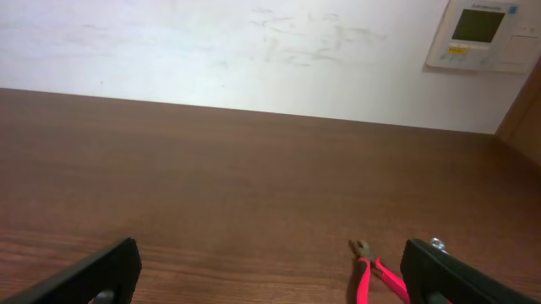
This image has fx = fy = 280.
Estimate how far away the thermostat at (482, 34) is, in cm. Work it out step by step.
Real size ~ 14.3 cm
Endpoints: (438, 31), (509, 37)
Apparent size = sqrt((509 - 438)**2 + (37 - 31)**2) = 71 px
Depth = focal length * real size / apparent size = 280 * 14.3 / 71 = 56.4 cm
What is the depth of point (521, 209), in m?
0.41
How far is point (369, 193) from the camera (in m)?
0.41
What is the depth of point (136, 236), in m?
0.30
